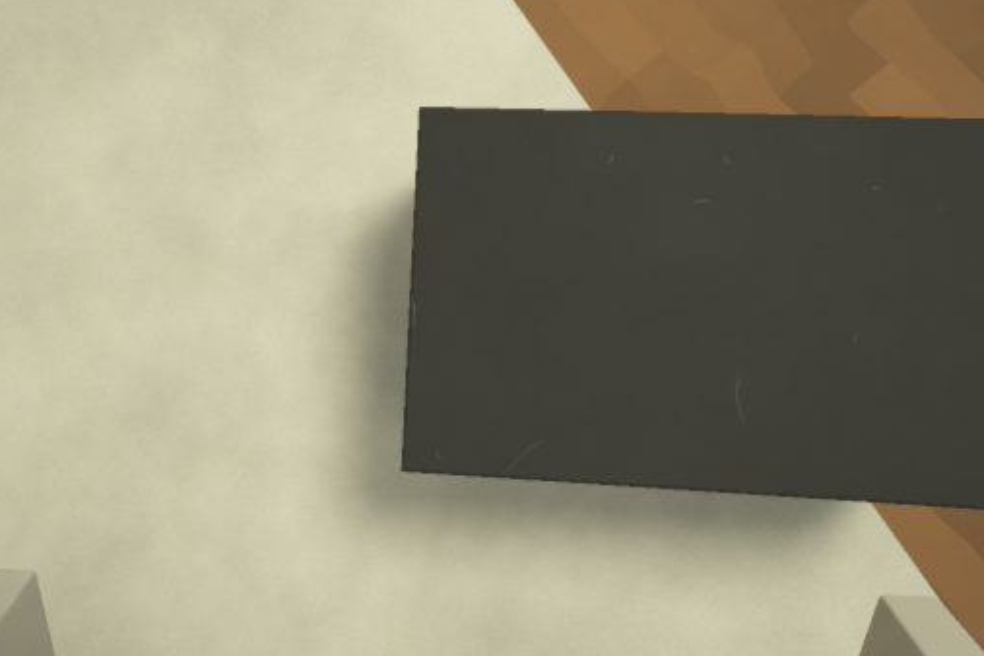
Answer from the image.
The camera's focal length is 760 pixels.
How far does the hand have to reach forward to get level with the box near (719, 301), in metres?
approx. 0.064 metres
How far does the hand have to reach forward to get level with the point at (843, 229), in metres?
approx. 0.068 metres
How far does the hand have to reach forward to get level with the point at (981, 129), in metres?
approx. 0.075 metres
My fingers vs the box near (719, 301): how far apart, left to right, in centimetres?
5.3 centimetres right
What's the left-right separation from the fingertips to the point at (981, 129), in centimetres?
10.2 centimetres right
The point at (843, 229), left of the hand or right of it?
right
